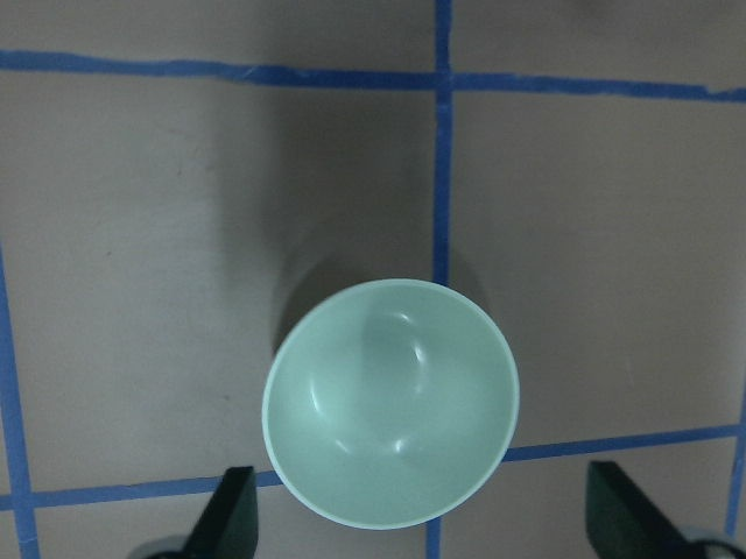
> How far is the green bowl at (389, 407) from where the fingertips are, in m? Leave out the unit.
0.170
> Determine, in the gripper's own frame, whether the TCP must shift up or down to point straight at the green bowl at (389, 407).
down
